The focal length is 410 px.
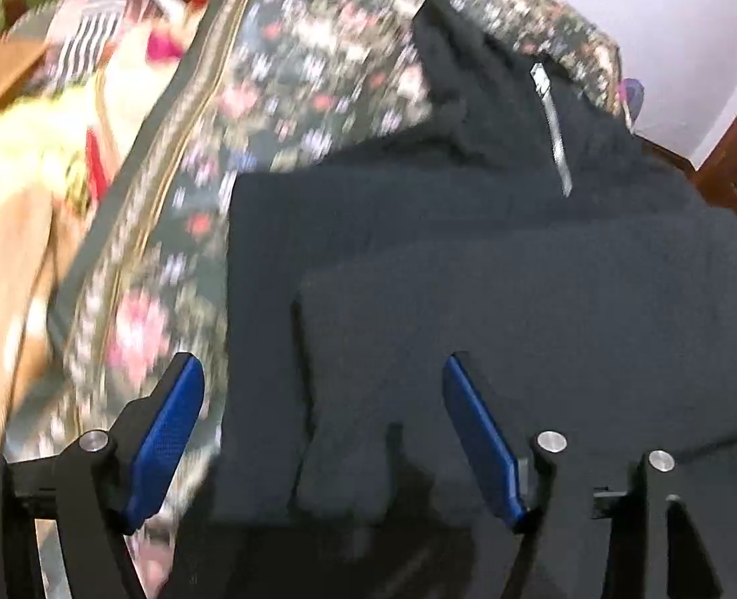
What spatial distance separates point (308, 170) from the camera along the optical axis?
29.1 cm

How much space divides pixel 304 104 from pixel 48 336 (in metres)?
0.324

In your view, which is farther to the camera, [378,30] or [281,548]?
[378,30]

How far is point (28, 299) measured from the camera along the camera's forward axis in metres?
0.207

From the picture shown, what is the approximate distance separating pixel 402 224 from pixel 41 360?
0.878 feet

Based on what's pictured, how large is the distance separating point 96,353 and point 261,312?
12.3 centimetres

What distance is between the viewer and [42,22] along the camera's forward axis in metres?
0.526

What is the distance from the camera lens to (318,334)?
0.219 meters

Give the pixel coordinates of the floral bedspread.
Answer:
(294,45)

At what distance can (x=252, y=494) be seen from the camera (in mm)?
190

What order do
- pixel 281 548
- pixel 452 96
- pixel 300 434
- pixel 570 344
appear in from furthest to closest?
pixel 452 96 > pixel 570 344 > pixel 300 434 > pixel 281 548

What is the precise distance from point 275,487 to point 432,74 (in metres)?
0.348

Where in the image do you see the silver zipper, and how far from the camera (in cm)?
[554,137], 30.3 cm

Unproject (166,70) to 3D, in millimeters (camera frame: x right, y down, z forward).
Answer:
(-232, -265, 381)

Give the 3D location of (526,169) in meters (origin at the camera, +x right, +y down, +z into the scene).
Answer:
(0.126, -0.098, 0.295)

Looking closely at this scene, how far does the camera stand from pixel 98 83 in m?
0.322

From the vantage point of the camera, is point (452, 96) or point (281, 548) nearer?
point (281, 548)

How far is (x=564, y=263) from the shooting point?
25.9 centimetres

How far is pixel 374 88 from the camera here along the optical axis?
1.232 ft

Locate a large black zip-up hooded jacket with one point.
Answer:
(522, 305)
